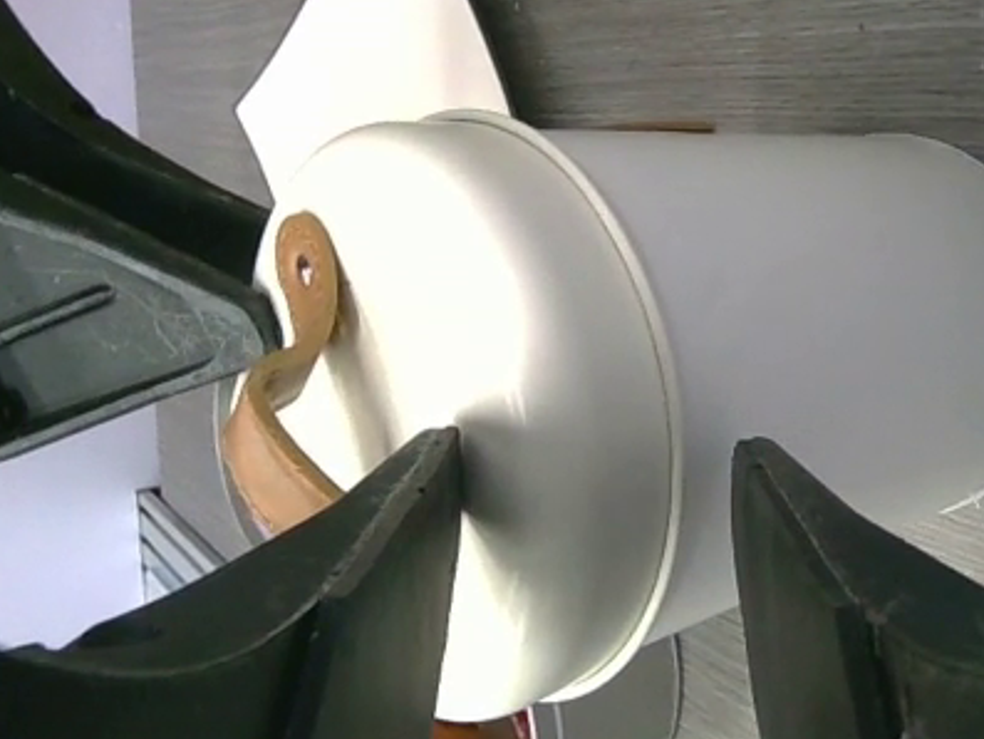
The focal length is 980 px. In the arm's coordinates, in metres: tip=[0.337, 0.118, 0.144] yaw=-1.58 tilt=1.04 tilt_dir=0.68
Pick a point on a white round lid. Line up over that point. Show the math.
White round lid: pixel (496, 306)
Where the gripper would land: (599, 452)
Offset right in the image ≈ -0.007 m
Offset up in the image ≈ 0.023 m
Image right, in the arm's axes = (cos(yaw), sin(yaw)) = (cos(-1.58), sin(-1.58)) = (-0.009, -1.000)
Image up, in the arm's axes = (-sin(yaw), cos(yaw)) = (1.000, -0.009)
Move = offset right × image right + offset up × image up = -0.007 × (-0.009, -1.000) + 0.023 × (1.000, -0.009) = (0.023, 0.007) m
Goal = tip + move = (0.337, 0.118) + (0.023, 0.007) = (0.360, 0.125) m
Length of the move = √(0.023² + 0.007²) = 0.024 m
Lined up already (within 0.02 m)? 0.024 ≥ 0.02, so no
